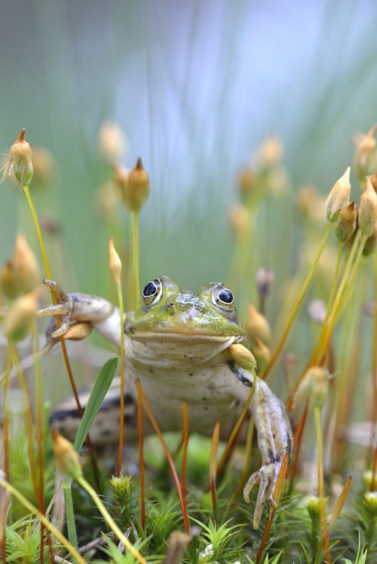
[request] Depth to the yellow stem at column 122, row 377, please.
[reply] ~11.7 centimetres.
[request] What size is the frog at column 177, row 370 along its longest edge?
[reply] ~4.5 centimetres.
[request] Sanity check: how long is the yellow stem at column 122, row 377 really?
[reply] ~2.6 centimetres.
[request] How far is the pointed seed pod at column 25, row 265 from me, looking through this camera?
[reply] ~10.2 centimetres.
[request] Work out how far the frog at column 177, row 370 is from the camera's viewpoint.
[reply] ~12.8 centimetres.
